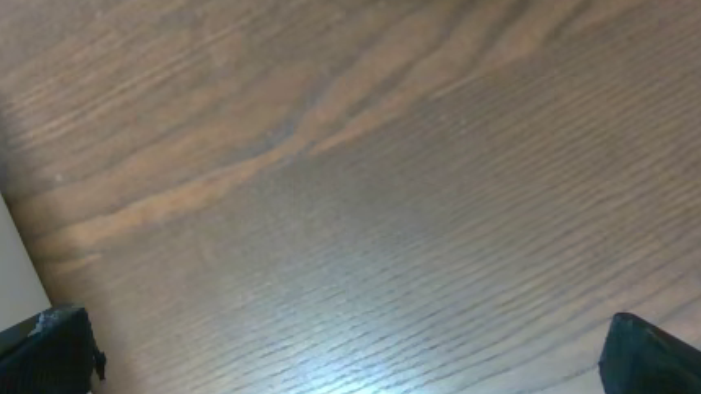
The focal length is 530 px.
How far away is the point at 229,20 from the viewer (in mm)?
299

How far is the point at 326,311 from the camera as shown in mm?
303

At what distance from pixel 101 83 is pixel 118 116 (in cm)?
2.3

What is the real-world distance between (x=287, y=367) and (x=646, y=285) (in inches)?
7.84

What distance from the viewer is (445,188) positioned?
0.291 meters

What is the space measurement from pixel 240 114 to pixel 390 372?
16.8cm

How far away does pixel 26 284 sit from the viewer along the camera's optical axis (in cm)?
30.9

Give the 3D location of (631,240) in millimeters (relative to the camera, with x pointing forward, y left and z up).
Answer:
(282, -148, -22)

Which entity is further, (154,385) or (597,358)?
(154,385)

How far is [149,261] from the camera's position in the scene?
314 millimetres

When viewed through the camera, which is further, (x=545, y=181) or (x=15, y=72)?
(x=15, y=72)

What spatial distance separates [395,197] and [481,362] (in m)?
0.101

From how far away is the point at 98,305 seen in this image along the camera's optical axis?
1.047ft

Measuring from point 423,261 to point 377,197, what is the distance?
43mm

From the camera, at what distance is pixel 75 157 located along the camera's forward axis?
1.035 ft

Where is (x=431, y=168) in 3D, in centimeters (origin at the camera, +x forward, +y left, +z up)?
(29.2, -4.4, 1.6)

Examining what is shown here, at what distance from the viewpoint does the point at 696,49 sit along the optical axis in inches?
10.71

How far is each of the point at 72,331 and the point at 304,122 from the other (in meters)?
0.217

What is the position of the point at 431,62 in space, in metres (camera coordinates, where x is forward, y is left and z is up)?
(0.288, -0.044, 0.074)

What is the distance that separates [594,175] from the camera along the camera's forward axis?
0.282 metres

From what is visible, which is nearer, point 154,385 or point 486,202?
point 486,202
